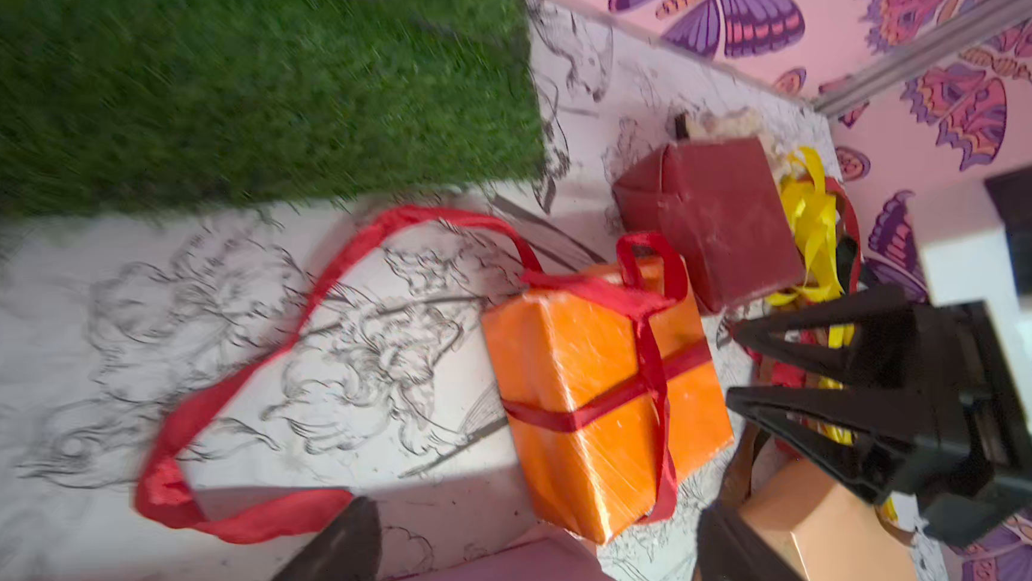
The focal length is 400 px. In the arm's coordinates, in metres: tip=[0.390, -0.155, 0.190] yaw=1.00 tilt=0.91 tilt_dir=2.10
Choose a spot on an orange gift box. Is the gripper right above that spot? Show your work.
Orange gift box: at (561, 343)
Going straight down, the gripper lands at: (391, 467)
Error right in the picture ≈ 0.070 m
Error up in the picture ≈ 0.063 m
Picture right, in the arm's axes = (cos(yaw), sin(yaw)) = (cos(1.00), sin(1.00)) = (0.540, 0.841)
Picture up, in the arm's axes = (-sin(yaw), cos(yaw)) = (-0.841, 0.540)
Move = error right × picture right + error up × picture up = 0.070 × (0.540, 0.841) + 0.063 × (-0.841, 0.540) = (-0.015, 0.093) m
New position = tip + move = (0.390, -0.155) + (-0.015, 0.093) = (0.375, -0.062) m
Length of the move = √((-0.015)² + 0.093²) = 0.094 m
Lined up (within 0.02 m)? 0.094 ≥ 0.02, so no
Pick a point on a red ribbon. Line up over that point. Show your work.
Red ribbon: at (298, 514)
Going straight down, the gripper lands at: (391, 467)
Error right in the picture ≈ -0.046 m
Error up in the picture ≈ -0.020 m
Picture right, in the arm's axes = (cos(yaw), sin(yaw)) = (cos(1.00), sin(1.00)) = (0.540, 0.841)
Picture up, in the arm's axes = (-sin(yaw), cos(yaw)) = (-0.841, 0.540)
Move = error right × picture right + error up × picture up = -0.046 × (0.540, 0.841) + (-0.020) × (-0.841, 0.540) = (-0.008, -0.049) m
New position = tip + move = (0.390, -0.155) + (-0.008, -0.049) = (0.382, -0.204) m
Length of the move = √((-0.008)² + (-0.049)²) = 0.050 m
Lined up to begin with (within 0.02 m)? 0.050 ≥ 0.02, so no
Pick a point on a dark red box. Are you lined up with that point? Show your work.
Dark red box: at (701, 193)
Going straight down, the gripper lands at: (391, 467)
Error right in the picture ≈ 0.206 m
Error up in the picture ≈ 0.190 m
Picture right, in the arm's axes = (cos(yaw), sin(yaw)) = (cos(1.00), sin(1.00)) = (0.540, 0.841)
Picture up, in the arm's axes = (-sin(yaw), cos(yaw)) = (-0.841, 0.540)
Move = error right × picture right + error up × picture up = 0.206 × (0.540, 0.841) + 0.190 × (-0.841, 0.540) = (-0.049, 0.276) m
New position = tip + move = (0.390, -0.155) + (-0.049, 0.276) = (0.341, 0.121) m
Length of the move = √((-0.049)² + 0.276²) = 0.280 m
Lined up (within 0.02 m)? 0.280 ≥ 0.02, so no
